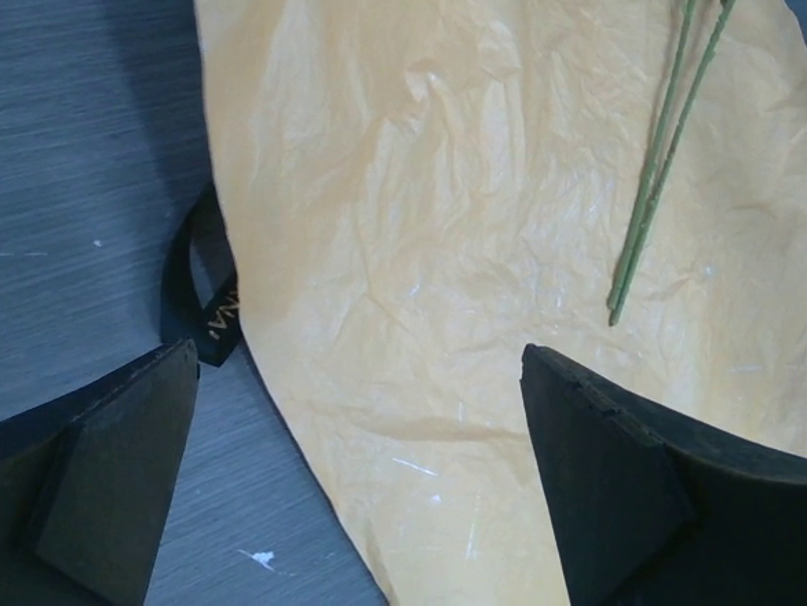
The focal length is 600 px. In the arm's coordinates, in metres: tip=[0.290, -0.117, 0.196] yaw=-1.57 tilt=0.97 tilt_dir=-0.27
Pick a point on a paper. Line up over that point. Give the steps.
Paper: pixel (434, 76)
Where the gripper would land: (252, 330)
Error right in the picture ≈ 0.106 m
Error up in the picture ≈ 0.143 m
Picture right, in the arm's axes = (cos(yaw), sin(yaw)) = (cos(-1.57), sin(-1.57)) = (0.001, -1.000)
Picture up, in the arm's axes = (-sin(yaw), cos(yaw)) = (1.000, 0.001)
Move = error right × picture right + error up × picture up = 0.106 × (0.001, -1.000) + 0.143 × (1.000, 0.001) = (0.143, -0.106) m
Target = tip + move = (0.290, -0.117) + (0.143, -0.106) = (0.433, -0.223) m
Distance to move = √(0.143² + (-0.106)²) = 0.178 m
Lined up already (within 0.02 m)? 0.178 ≥ 0.02, so no
